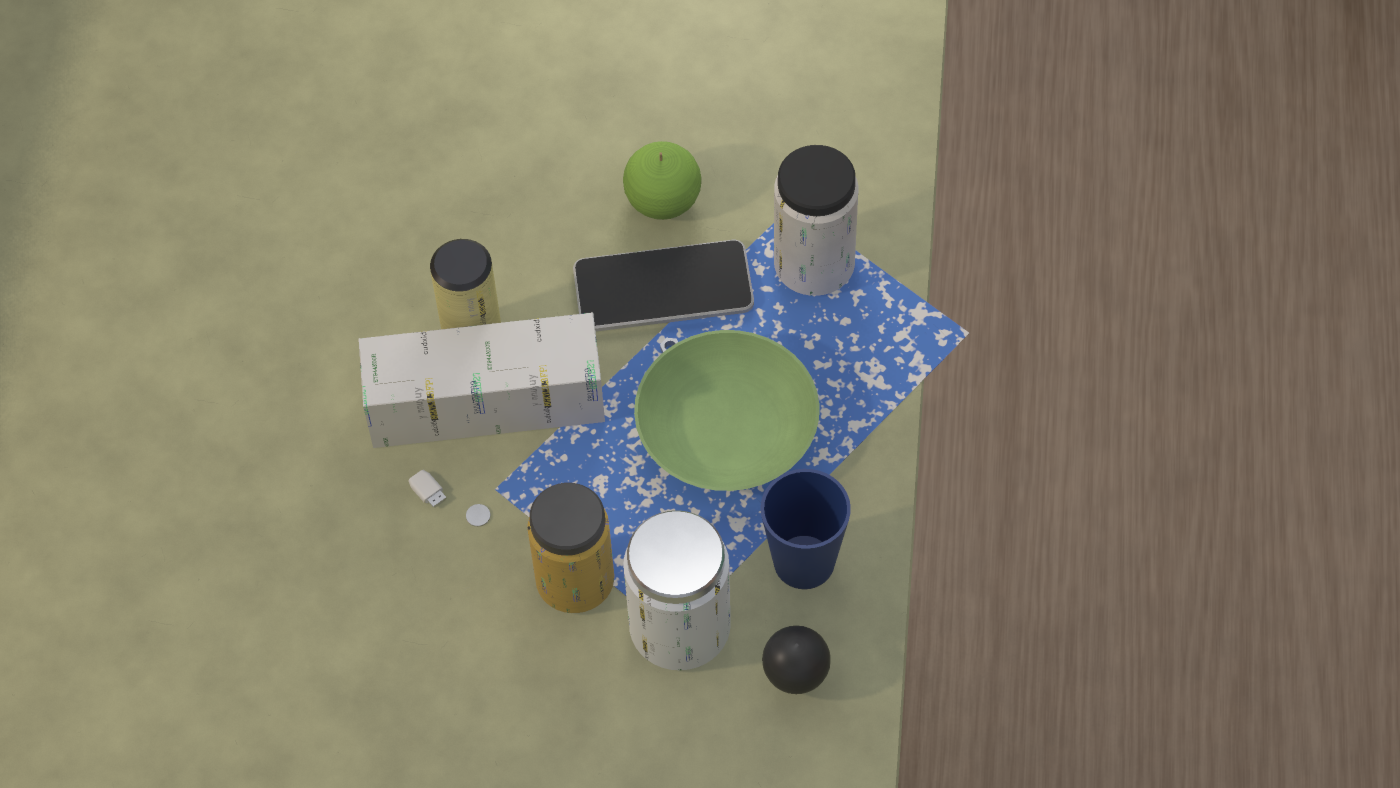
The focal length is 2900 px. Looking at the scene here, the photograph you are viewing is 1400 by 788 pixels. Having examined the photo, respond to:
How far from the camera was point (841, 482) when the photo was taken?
8.247 feet

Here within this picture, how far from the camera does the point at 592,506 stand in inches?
93.26

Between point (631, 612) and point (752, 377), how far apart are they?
0.932ft

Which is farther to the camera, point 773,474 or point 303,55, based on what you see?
point 303,55

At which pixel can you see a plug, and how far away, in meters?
[427, 488], 2.508 meters

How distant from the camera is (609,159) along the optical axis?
268.8cm

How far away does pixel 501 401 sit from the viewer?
249.5 centimetres

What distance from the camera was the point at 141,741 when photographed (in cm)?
240.5

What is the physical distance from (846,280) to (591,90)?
1.056ft

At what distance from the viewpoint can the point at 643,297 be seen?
8.536 feet

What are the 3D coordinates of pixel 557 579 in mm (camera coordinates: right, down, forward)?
(-118, 153, 2397)

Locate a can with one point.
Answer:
(464,284)

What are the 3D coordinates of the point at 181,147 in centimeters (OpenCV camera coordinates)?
(-48.4, -23.0, 270.5)

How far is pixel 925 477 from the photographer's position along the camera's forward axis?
3.362 meters

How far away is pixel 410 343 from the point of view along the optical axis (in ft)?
8.218

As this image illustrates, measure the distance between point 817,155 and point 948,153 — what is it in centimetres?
110.0

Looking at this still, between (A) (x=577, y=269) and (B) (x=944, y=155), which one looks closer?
(A) (x=577, y=269)

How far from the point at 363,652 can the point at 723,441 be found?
363mm
